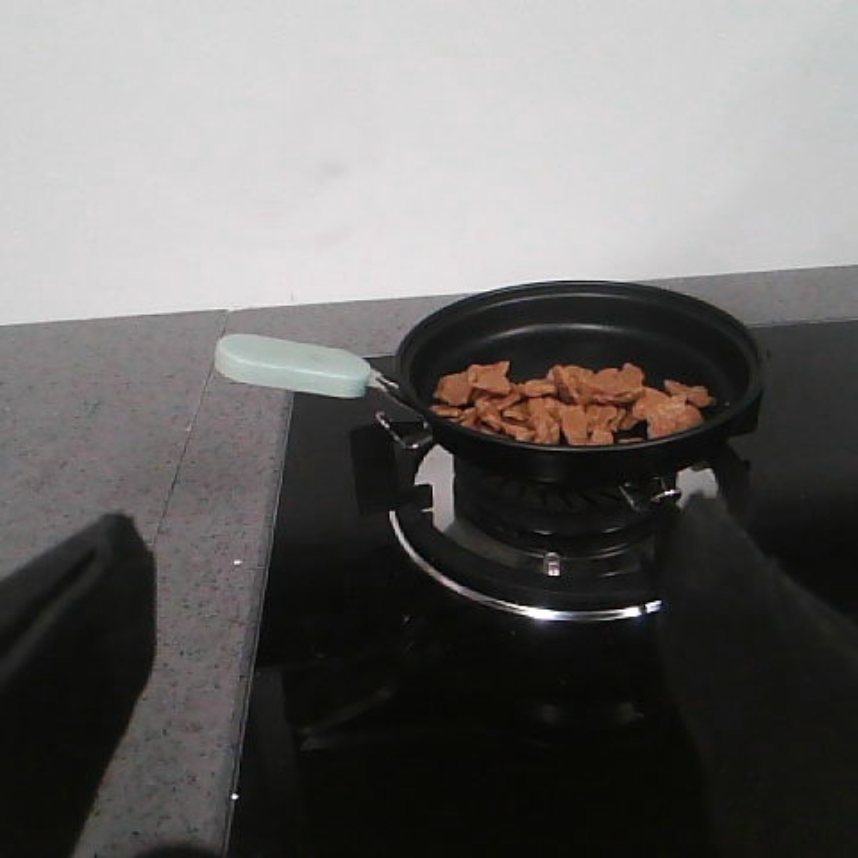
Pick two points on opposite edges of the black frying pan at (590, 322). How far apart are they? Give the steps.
Actual span ~ 20.9 cm
Edges: (256, 383), (760, 383)
Span in the image = 760 - 256 = 504 px
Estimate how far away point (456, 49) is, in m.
0.599
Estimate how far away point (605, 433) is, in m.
0.368
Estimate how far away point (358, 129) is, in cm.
62.4
